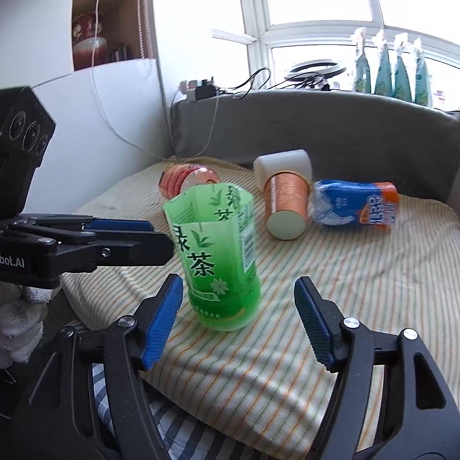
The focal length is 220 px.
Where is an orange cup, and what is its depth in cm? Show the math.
Location: (285, 192)
Edges: (265, 205), (307, 205)
Size in the image = 307 - 265 = 42 px
Physical size ≈ 5.5 cm
Depth = focal length * physical size / size in the image = 220 * 5.5 / 42 = 28.8 cm
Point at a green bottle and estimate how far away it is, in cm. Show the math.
Location: (216, 289)
Edges: (183, 267), (254, 246)
Size in the image = sqrt((254 - 183)^2 + (267 - 246)^2) = 74 px
Physical size ≈ 5.0 cm
Depth = focal length * physical size / size in the image = 220 * 5.0 / 74 = 14.9 cm
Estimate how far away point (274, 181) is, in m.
0.306
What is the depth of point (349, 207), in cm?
25.8
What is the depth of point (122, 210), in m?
0.419
